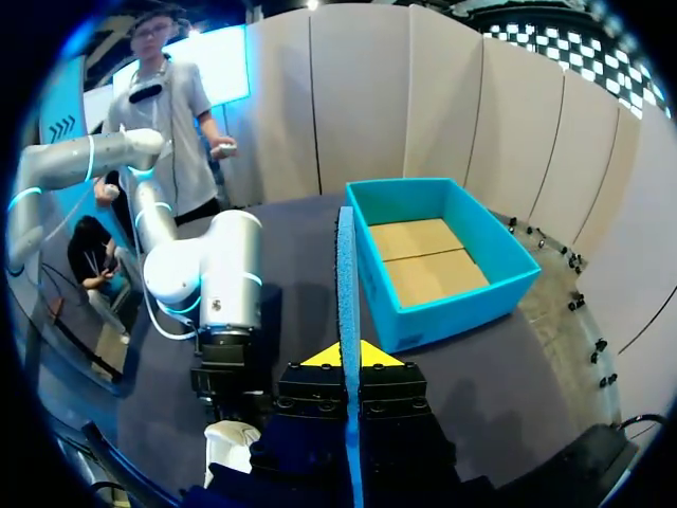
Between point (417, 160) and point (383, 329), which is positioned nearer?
point (383, 329)

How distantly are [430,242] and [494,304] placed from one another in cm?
26.7

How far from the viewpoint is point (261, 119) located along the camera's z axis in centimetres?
134.3

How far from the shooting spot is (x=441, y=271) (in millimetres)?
490

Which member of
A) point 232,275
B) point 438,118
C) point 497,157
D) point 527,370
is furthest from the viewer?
point 497,157

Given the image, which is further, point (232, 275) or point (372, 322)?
point (372, 322)

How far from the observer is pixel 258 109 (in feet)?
4.208

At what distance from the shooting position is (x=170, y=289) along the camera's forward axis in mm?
247

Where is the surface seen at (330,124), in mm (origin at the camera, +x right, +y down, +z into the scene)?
(-170, -996, 1415)

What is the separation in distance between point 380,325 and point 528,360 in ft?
1.069

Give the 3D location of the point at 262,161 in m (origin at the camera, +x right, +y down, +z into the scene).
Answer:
(-0.756, -0.821, 1.617)

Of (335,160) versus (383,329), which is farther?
(335,160)

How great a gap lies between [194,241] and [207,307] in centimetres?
11.4

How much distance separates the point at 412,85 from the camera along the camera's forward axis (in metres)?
1.135

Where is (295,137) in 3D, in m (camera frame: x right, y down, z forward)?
(-0.446, -0.945, 1.486)

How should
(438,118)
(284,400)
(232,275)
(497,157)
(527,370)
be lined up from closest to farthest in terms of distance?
(284,400), (232,275), (527,370), (438,118), (497,157)

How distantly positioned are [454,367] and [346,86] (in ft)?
5.438

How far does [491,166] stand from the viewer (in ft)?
5.578

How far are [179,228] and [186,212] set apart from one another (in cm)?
10.6

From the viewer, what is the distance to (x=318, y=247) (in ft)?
1.862

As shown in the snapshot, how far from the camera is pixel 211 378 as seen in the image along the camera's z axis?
185 mm

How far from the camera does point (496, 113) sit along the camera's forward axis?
4.379 feet

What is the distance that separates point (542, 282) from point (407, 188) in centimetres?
177.0
